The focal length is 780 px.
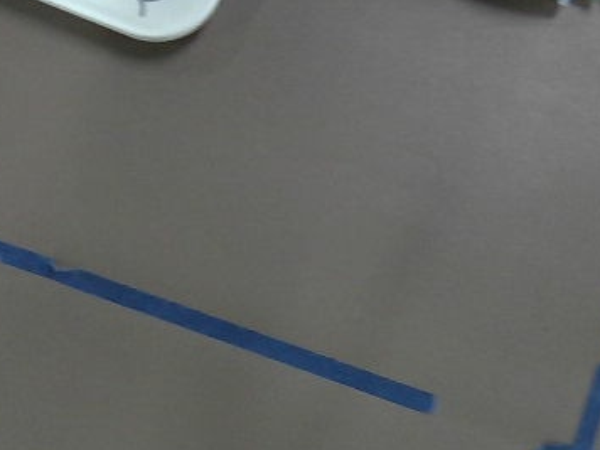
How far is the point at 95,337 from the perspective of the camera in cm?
37.1

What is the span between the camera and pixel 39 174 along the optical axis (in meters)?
0.380

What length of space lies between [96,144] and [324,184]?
4.47 inches

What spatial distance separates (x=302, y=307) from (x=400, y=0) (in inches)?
6.40

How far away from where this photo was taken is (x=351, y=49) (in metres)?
0.391

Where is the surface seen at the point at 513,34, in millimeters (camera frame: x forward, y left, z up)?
(394, -108, 96)

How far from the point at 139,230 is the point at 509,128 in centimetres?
18.9

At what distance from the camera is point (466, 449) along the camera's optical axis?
367 mm

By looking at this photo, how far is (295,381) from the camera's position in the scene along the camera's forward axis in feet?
1.215

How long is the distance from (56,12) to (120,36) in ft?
0.113

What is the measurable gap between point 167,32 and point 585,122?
0.695 feet

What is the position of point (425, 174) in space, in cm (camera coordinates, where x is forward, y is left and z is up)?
(38.4, -6.2, 2.5)

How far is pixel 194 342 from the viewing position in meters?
0.372

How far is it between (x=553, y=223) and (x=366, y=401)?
0.126 metres

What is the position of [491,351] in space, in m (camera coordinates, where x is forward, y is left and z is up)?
(0.373, -0.092, -0.061)

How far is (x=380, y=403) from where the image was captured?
1.212ft

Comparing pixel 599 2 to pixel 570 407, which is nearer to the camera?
pixel 570 407

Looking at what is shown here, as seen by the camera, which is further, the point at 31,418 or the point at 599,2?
the point at 599,2

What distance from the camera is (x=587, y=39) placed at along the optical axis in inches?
15.50

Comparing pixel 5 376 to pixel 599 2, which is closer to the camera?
pixel 5 376

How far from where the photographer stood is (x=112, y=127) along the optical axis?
0.384 m
